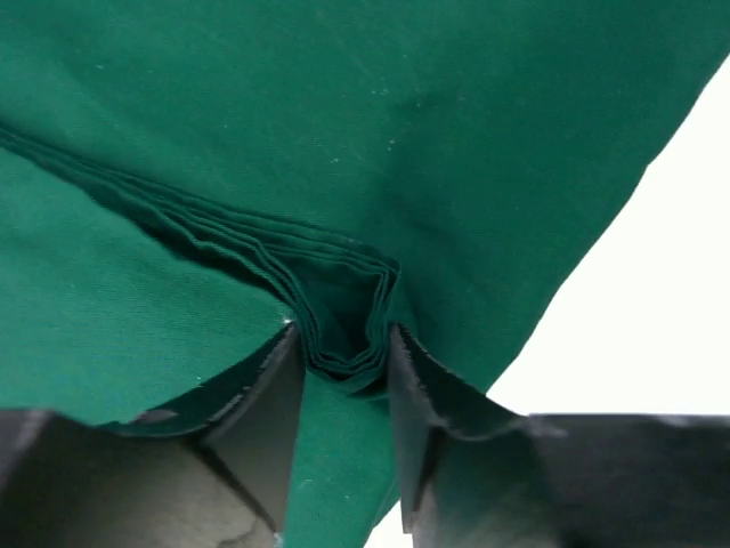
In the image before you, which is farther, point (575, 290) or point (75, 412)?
point (75, 412)

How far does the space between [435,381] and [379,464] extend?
107mm

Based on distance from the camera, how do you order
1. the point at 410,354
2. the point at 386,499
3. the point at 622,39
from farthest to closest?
1. the point at 386,499
2. the point at 622,39
3. the point at 410,354

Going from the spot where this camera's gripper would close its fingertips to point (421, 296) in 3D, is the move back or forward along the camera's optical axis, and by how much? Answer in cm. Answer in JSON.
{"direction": "forward", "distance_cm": 2.0}

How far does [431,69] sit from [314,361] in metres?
0.11

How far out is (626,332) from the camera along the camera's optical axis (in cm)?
16.9

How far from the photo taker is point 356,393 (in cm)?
17.3

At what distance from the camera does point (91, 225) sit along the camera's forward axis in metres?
0.18

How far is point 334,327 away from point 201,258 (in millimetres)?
61

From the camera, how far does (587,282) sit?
0.17 meters

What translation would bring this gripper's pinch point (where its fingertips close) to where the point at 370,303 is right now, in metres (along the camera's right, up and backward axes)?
(0.008, 0.008, -0.019)

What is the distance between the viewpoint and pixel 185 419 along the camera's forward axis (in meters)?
0.07

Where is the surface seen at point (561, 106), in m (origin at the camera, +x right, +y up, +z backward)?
(0.065, 0.056, -0.145)

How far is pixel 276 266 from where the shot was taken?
0.560ft

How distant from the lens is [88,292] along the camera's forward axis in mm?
193

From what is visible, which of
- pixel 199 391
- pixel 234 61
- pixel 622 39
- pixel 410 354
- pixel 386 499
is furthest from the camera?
pixel 386 499

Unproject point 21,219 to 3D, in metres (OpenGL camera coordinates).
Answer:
(-0.143, 0.025, -0.186)

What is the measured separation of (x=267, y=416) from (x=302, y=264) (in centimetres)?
8.8

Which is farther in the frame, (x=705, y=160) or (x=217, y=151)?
(x=217, y=151)

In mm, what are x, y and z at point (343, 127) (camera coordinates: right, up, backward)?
(-7, 54, -160)

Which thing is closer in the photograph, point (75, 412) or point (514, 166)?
point (514, 166)

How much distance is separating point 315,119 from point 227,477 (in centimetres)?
13.0

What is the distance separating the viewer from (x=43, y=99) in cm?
17.4

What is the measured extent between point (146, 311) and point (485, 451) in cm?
18.1

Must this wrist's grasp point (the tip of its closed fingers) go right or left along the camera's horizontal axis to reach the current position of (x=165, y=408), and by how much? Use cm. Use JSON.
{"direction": "left", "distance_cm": 3.0}

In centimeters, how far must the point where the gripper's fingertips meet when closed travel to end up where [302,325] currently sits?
2.5

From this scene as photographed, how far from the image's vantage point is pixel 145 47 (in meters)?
0.16
